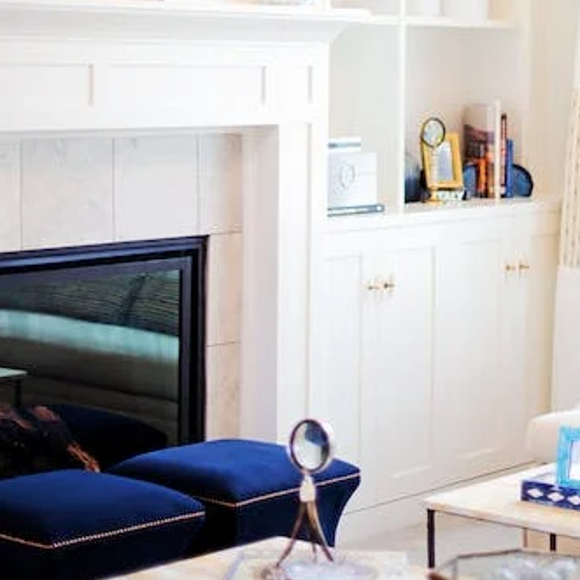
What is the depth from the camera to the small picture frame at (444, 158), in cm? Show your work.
Edge pixels: (449, 131), (449, 191)
Real size across the line of sight ≈ 17.9 cm
Size in the image = 191 − 131 = 60 px
Focal length ≈ 1830 px
Depth = focal length × real size ÷ size in the image = 1830 × 17.9 ÷ 60 = 545.9 cm
